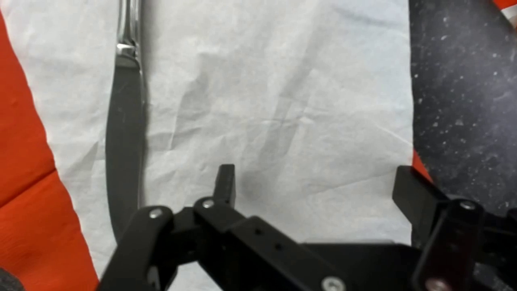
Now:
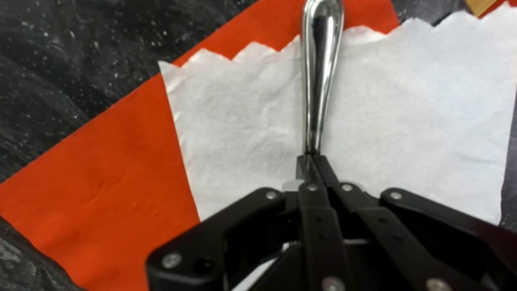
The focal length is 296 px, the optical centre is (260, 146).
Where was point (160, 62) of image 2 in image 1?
out of view
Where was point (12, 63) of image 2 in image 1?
out of view
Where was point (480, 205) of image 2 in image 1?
[384, 90]
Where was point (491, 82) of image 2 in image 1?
out of view
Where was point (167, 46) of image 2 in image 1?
out of view
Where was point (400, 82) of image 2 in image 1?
out of view
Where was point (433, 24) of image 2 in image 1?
out of view
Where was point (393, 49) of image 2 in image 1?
out of view
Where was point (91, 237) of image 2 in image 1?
out of view
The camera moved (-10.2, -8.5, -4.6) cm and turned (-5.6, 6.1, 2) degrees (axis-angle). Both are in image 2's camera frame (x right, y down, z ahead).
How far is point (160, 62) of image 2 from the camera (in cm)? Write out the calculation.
Match in image 1: out of view, so can't triangulate
Depth ≈ 15.7 cm
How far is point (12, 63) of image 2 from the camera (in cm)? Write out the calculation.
Match in image 1: out of view, so can't triangulate
Depth ≈ 15.5 cm
